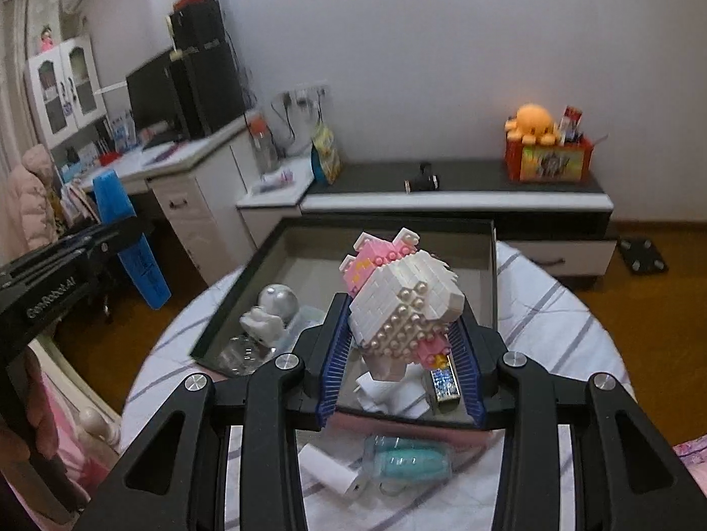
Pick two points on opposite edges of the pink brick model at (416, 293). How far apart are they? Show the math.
Physical span ~ 3.7 cm
Edges: (350, 316), (455, 281)
Span in pixels = sqrt((455 - 350)**2 + (316 - 281)**2) = 111 px
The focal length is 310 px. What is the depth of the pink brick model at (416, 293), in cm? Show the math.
Distance from the camera = focal length * physical span / span in pixels = 310 * 3.7 / 111 = 10.3 cm
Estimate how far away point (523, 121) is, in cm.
100.9
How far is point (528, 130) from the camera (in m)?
1.009
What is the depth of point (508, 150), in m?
1.151
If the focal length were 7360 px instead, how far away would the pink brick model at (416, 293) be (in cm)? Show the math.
Distance from the camera = focal length * physical span / span in pixels = 7360 * 3.7 / 111 = 245.3 cm
